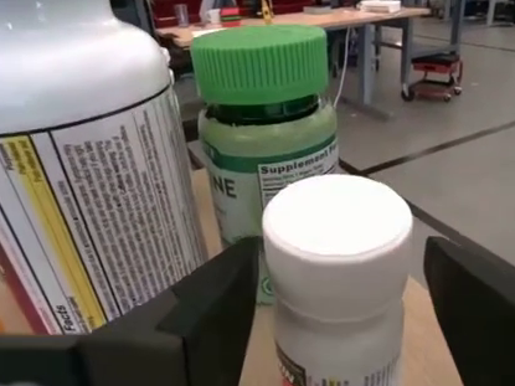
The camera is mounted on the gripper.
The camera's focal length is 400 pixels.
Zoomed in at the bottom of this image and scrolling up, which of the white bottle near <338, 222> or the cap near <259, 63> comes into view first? the white bottle
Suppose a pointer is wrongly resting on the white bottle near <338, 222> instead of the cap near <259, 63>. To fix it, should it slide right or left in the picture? left
